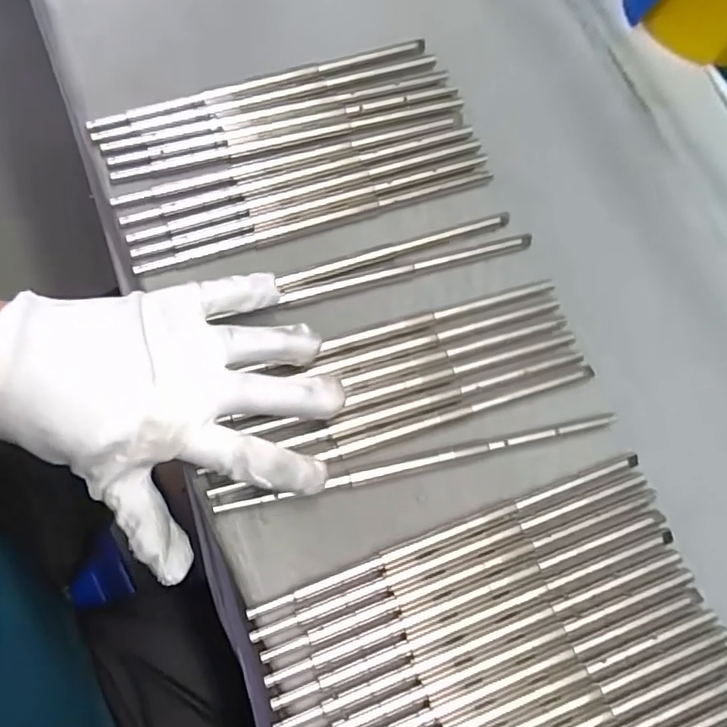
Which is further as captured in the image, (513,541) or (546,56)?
(546,56)

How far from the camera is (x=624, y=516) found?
33.2cm

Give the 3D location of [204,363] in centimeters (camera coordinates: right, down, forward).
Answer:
(-7.7, 0.1, 28.6)

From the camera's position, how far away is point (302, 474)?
0.283m

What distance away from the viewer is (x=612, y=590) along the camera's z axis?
0.317 m

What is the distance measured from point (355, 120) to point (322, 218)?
0.070 m

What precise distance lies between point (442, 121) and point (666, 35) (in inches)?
6.53

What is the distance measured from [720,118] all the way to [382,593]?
352 mm

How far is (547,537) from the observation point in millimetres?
320

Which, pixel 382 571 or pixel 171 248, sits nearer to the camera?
pixel 382 571

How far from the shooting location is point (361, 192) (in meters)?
0.371

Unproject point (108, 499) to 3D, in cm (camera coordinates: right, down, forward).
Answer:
(-11.8, 6.4, 26.7)

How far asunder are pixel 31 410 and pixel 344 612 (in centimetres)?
16.9

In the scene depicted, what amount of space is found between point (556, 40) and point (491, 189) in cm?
11.9

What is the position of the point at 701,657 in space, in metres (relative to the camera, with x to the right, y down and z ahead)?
(0.157, 0.142, 0.315)

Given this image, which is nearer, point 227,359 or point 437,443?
point 227,359

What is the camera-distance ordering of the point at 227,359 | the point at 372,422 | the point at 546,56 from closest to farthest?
the point at 227,359 → the point at 372,422 → the point at 546,56

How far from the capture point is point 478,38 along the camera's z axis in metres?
0.421

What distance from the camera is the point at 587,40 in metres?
0.435

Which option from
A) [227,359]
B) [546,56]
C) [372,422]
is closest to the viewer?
[227,359]

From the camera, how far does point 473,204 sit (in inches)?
15.00

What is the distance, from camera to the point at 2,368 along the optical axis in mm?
234

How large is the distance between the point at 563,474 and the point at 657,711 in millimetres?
114
